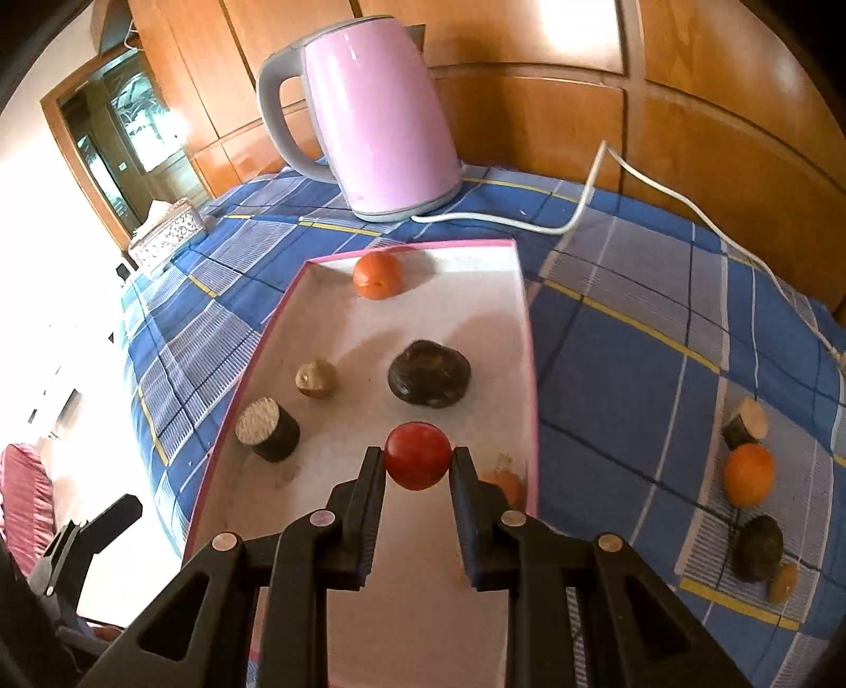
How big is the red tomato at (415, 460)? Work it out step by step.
True size: about 2.4 cm
Edges: (410, 489), (423, 422)
Size in the image = sqrt((423 - 410)^2 + (489 - 422)^2) = 68 px
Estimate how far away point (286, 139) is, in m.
0.281
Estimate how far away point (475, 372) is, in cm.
20.3
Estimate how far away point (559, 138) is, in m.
0.310
